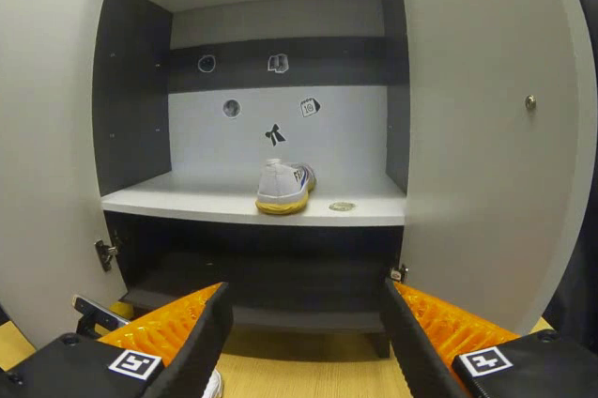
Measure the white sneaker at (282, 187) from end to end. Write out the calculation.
Physical size ≈ 6.3 cm
Edge pixels: (259, 183), (307, 192)
Apparent size = √((307 - 259)² + (192 - 183)²) = 49 px
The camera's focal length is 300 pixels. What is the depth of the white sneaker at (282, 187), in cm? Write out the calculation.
Depth = focal length · physical size / apparent size = 300 · 6.3 / 49 = 38.6 cm
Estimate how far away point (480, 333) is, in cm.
8.0
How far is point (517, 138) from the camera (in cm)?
13.8
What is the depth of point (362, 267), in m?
0.57
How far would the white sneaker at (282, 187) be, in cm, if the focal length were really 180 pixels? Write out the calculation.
Depth = focal length · physical size / apparent size = 180 · 6.3 / 49 = 23.1 cm
